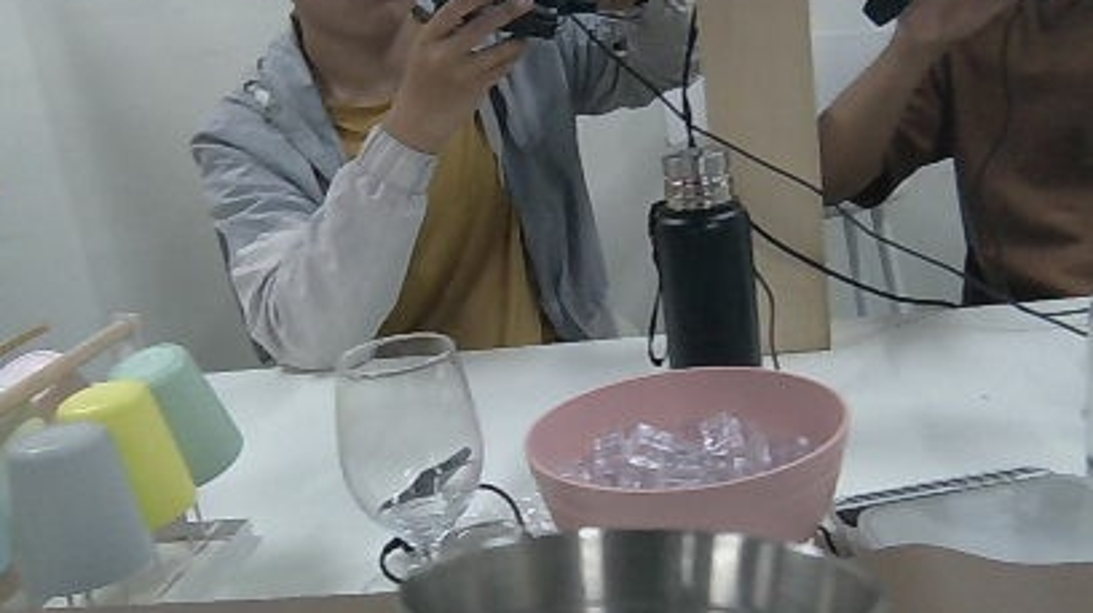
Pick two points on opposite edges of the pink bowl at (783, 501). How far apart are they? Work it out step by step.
Physical size ~ 19.2 cm
Opposite edges: (526, 441), (842, 457)
Size in the image = sqrt((842 - 526)**2 + (457 - 441)**2) = 316 px
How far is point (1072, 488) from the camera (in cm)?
73.2
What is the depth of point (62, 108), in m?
2.516
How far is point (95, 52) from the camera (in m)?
2.474
